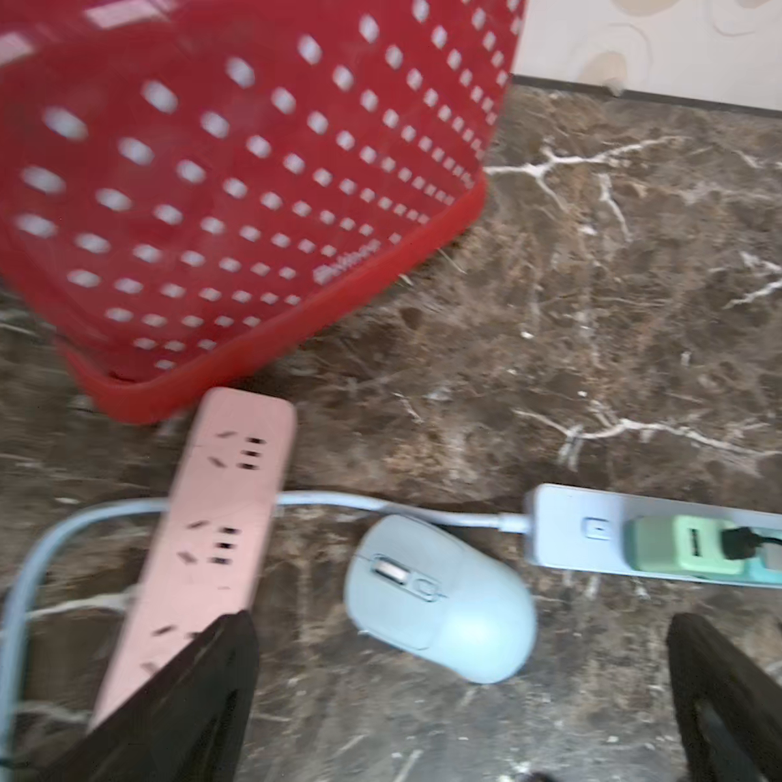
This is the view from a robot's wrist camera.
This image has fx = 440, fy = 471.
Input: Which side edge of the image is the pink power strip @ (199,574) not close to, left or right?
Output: Right
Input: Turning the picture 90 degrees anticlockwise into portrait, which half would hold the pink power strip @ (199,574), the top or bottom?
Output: Bottom
